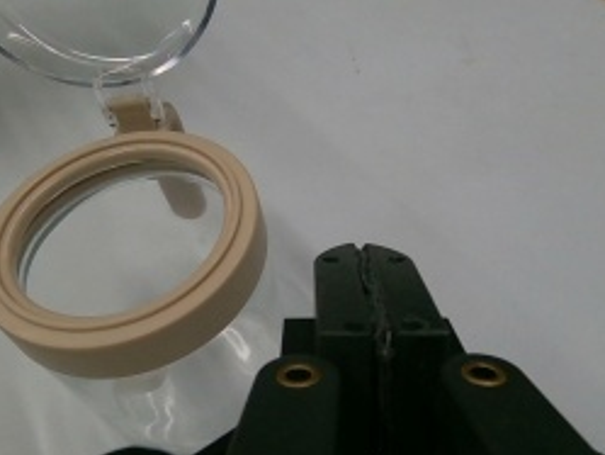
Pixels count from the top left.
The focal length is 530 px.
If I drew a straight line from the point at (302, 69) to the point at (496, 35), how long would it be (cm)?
~13.4 cm
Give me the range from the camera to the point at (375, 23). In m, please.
~0.377 m
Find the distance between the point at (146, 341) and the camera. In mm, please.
~128 mm
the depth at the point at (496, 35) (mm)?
~357 mm
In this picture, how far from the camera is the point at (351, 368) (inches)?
~3.0 in
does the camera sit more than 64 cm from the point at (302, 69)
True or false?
False
